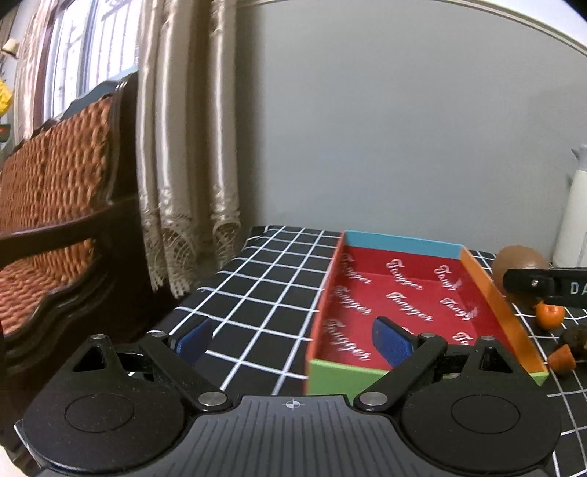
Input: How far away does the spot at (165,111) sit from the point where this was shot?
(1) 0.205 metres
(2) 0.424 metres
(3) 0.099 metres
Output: (2) 0.424 metres
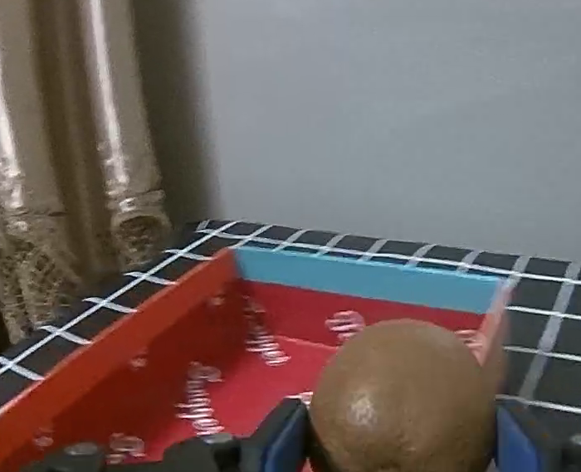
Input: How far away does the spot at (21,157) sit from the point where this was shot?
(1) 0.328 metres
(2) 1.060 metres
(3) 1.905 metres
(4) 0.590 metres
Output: (4) 0.590 metres
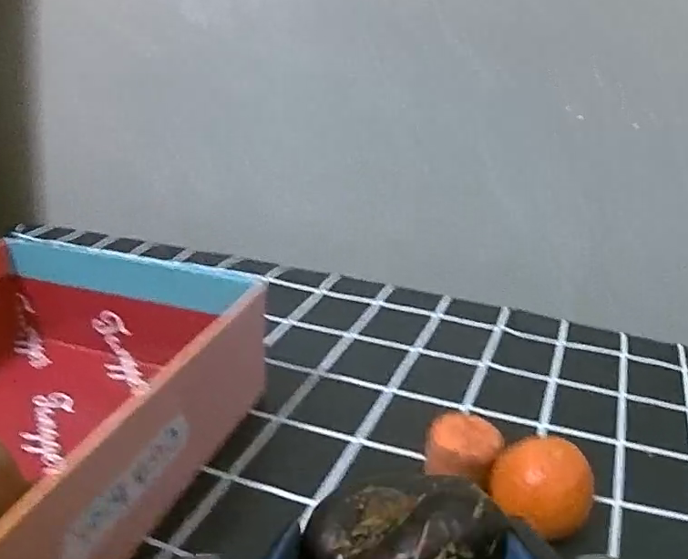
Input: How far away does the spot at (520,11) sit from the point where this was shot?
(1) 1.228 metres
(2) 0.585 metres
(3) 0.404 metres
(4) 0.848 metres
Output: (3) 0.404 metres
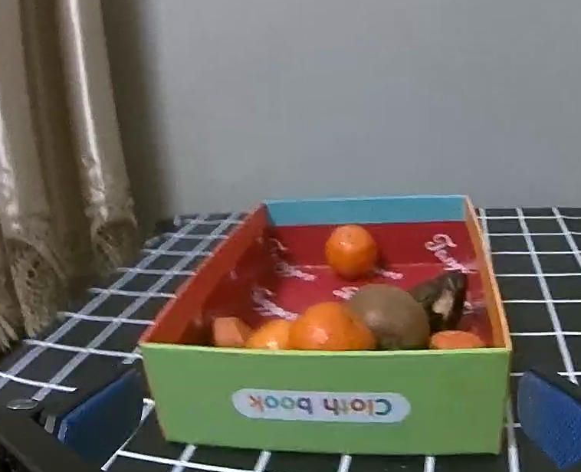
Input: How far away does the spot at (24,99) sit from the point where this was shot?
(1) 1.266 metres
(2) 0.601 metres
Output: (2) 0.601 metres
